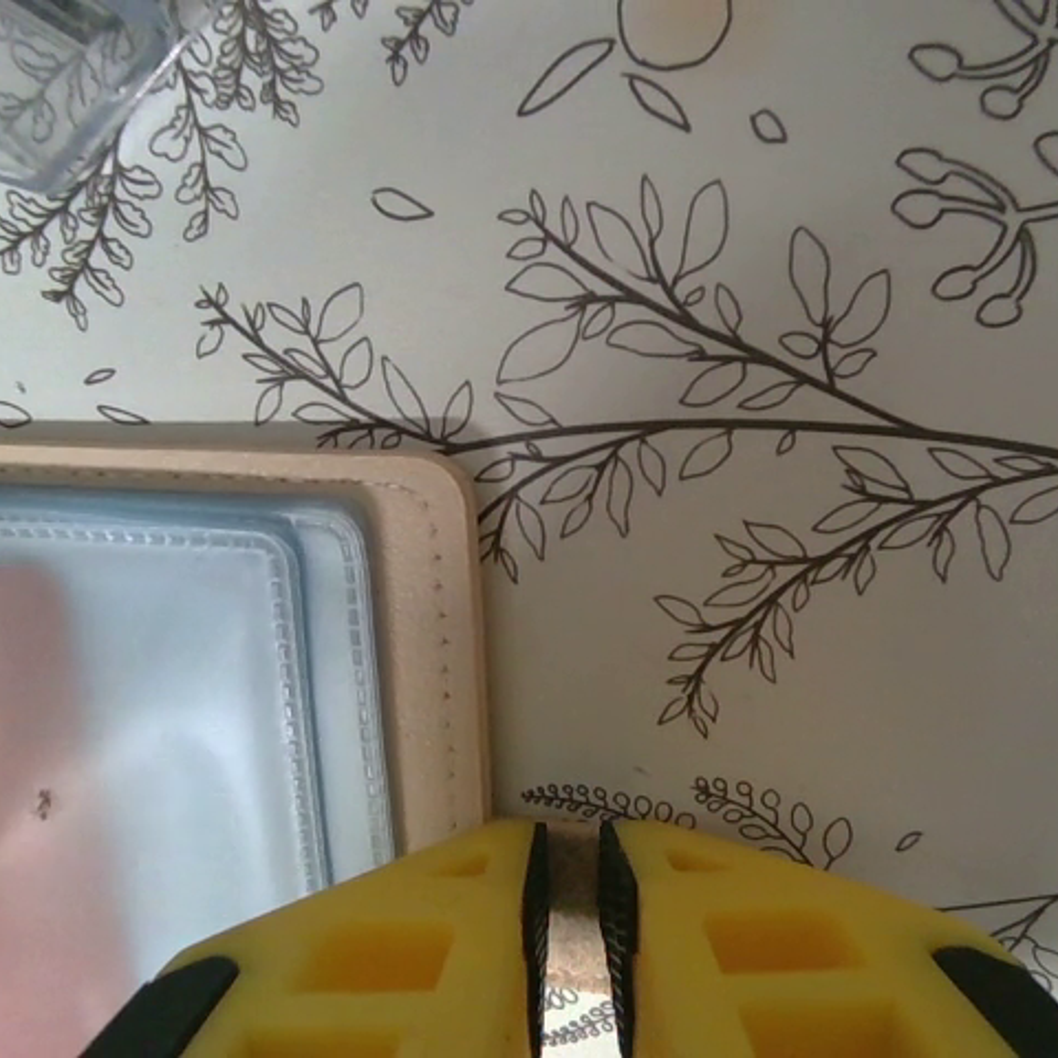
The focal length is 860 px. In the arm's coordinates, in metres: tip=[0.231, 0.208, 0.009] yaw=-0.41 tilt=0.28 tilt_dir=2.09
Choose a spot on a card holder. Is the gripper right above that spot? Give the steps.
Card holder: pixel (435, 640)
Going straight down, the gripper lands at: (579, 855)
Error right in the picture ~ -0.014 m
Error up in the picture ~ 0.025 m
Picture right, in the arm's axes = (cos(yaw), sin(yaw)) = (cos(-0.41), sin(-0.41)) = (0.917, -0.399)
Picture up, in the arm's axes = (-sin(yaw), cos(yaw)) = (0.399, 0.917)
Move = error right * picture right + error up * picture up = -0.014 * (0.917, -0.399) + 0.025 * (0.399, 0.917) = (-0.003, 0.029) m
Target = tip + move = (0.231, 0.208) + (-0.003, 0.029) = (0.228, 0.237) m
Length of the move = sqrt((-0.003)**2 + 0.029**2) = 0.029 m
Lined up (within 0.02 m)? 0.029 >= 0.02, so no
